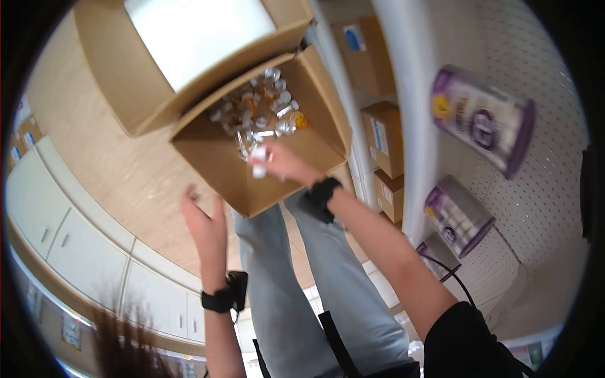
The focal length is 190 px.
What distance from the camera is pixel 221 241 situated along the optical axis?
0.835 ft

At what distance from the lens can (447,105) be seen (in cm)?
19.9

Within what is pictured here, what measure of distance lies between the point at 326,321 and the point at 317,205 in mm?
226

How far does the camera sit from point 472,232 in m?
0.278

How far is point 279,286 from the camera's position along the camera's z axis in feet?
1.327

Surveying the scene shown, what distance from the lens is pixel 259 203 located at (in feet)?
1.567

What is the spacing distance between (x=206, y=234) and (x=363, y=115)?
1.880 ft

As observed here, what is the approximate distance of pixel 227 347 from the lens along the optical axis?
204 mm

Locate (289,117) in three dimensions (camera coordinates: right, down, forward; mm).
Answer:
(-39, -285, 683)

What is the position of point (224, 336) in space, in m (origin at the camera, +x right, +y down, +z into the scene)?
(-0.109, 0.206, 0.208)

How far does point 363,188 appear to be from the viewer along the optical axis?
0.773m

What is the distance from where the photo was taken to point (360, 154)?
65.8cm

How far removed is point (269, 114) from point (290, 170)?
0.394 m

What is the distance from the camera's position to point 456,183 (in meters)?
0.332

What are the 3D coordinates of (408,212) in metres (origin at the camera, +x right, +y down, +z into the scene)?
(0.270, 0.048, 0.432)
